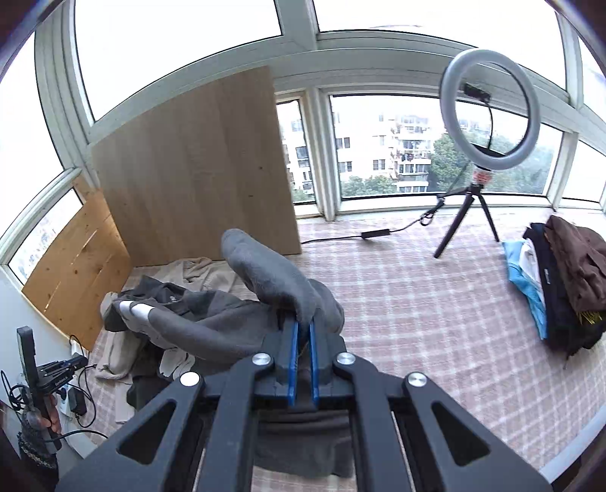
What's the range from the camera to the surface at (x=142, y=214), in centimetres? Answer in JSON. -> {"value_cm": 49.6}
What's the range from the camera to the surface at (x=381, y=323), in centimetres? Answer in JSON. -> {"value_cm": 37.1}
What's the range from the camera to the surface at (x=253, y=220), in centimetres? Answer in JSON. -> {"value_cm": 48.4}
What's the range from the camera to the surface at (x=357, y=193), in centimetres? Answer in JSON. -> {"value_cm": 58.9}
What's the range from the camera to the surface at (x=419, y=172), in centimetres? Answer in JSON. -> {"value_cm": 52.3}
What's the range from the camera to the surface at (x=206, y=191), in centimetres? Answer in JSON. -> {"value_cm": 45.4}
